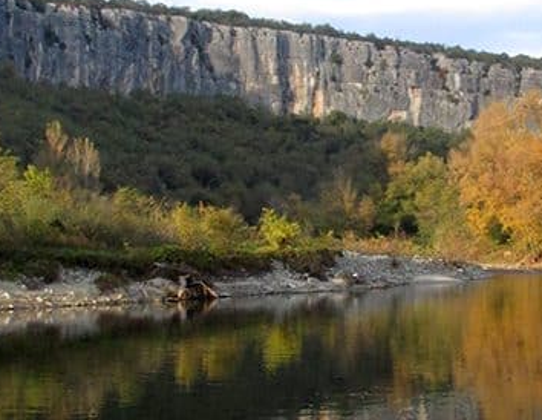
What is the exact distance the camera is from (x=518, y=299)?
46.6m

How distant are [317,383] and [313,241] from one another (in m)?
44.9

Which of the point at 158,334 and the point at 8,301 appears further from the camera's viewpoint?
the point at 8,301

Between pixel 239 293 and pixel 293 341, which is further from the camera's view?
pixel 239 293

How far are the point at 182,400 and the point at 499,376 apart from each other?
6.64m

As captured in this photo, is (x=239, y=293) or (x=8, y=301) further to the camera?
(x=239, y=293)

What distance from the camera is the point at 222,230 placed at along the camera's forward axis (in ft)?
204

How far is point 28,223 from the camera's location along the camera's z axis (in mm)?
46893

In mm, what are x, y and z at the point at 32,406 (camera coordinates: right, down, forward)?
(-3835, 3177, 19266)

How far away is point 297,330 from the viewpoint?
3322 centimetres

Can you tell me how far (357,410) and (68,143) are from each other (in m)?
56.2

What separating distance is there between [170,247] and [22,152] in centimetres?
2492

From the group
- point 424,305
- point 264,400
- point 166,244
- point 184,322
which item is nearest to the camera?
point 264,400

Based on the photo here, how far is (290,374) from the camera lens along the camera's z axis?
916 inches

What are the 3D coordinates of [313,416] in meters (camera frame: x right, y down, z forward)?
(0.65, 3.18, 18.19)

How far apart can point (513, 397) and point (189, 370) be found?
23.0 feet

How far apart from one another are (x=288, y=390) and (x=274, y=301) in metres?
25.5

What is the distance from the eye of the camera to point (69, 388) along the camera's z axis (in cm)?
2132

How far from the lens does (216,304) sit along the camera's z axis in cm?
4494

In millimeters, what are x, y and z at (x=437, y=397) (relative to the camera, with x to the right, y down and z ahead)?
(2831, 3200, 19951)

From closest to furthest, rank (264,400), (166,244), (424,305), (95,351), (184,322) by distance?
(264,400), (95,351), (184,322), (424,305), (166,244)

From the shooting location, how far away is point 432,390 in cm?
2090

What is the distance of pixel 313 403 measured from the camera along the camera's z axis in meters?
19.5
